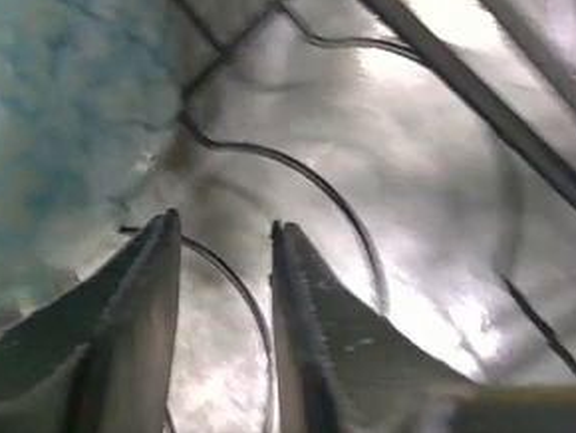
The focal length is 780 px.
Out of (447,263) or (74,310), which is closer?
(74,310)

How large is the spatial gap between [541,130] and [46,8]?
110 mm

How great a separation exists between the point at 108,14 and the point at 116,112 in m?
0.018

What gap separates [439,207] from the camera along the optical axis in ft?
0.613

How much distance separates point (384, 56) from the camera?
18.4 cm

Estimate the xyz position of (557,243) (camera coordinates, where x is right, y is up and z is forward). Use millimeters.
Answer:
(60, -6, 179)

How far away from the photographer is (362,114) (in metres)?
0.189

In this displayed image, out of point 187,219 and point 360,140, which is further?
point 187,219

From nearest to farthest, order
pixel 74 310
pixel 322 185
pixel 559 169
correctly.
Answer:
pixel 74 310
pixel 559 169
pixel 322 185

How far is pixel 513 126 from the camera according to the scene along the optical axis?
0.578 ft

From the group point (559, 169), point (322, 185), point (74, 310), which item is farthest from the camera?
point (322, 185)

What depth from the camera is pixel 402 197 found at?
0.190m

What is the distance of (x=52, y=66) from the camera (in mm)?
124

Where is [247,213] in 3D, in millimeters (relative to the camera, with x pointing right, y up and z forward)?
(-11, 1, 207)

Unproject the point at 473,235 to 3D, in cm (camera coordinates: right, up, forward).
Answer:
(4.3, -0.4, 18.6)

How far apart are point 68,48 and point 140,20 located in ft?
0.074

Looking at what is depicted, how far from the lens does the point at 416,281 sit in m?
0.193

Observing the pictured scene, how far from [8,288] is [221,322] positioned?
8.8cm

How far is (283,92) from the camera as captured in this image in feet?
0.643

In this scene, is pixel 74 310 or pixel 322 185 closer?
pixel 74 310

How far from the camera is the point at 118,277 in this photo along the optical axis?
114 mm
